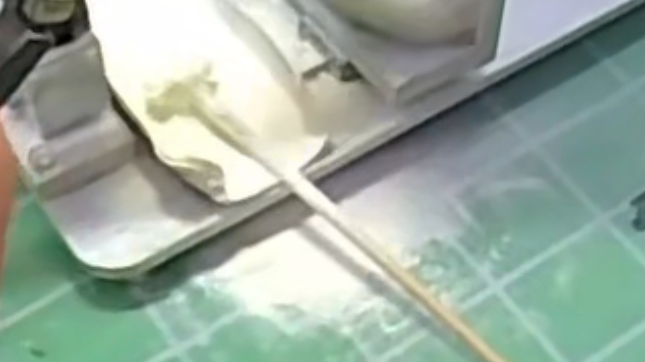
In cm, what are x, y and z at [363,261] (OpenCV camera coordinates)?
(1.3, 2.6, 41.6)

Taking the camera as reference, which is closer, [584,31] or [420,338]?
[420,338]

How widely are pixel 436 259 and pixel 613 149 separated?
78mm

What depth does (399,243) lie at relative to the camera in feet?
1.391

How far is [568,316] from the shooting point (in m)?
0.408

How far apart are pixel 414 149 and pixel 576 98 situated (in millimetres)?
65

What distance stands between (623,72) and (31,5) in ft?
0.734

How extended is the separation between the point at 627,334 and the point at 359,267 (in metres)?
0.088

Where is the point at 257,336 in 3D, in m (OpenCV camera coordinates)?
(-0.020, 0.048, 0.404)

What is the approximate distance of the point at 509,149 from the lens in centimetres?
44.7

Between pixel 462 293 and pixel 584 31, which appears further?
pixel 584 31

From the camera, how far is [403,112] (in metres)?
0.426

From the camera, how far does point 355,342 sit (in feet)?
1.329

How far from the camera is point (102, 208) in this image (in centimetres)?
40.8

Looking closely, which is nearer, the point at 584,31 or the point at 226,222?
the point at 226,222

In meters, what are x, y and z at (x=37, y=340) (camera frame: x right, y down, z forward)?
(-0.086, 0.048, 0.403)

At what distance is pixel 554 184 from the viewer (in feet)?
1.442

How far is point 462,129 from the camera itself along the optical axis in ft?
1.478

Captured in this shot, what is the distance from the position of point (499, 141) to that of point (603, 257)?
0.185 feet

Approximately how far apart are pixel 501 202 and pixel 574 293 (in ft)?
0.136

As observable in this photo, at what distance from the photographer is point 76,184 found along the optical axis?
1.344 feet
